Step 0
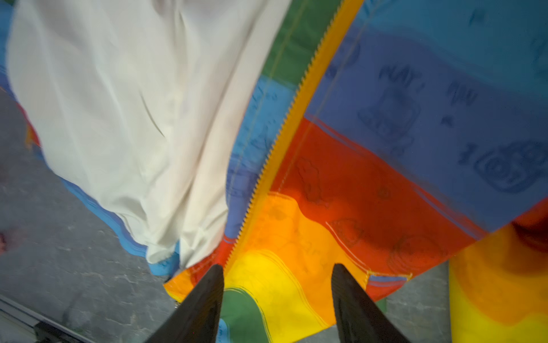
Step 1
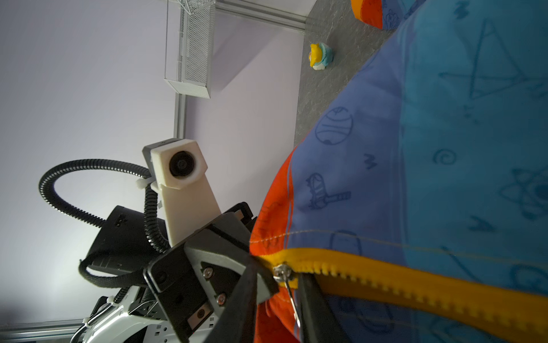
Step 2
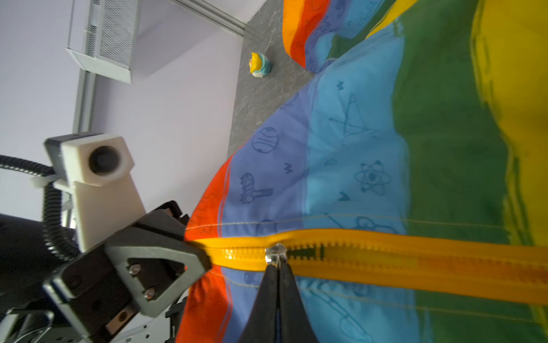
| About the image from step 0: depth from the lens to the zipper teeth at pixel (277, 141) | 12.0 cm |
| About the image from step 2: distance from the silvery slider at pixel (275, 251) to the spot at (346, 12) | 28.8 cm |
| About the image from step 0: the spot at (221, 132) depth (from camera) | 13.6 cm |
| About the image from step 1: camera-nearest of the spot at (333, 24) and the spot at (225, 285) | the spot at (225, 285) |
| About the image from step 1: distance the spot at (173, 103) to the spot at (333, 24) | 51.0 cm |
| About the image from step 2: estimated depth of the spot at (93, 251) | 11.8 cm |
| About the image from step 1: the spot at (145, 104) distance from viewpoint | 61.0 cm |
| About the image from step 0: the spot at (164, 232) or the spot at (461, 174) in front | the spot at (461, 174) |
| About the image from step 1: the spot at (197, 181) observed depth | 15.3 cm |
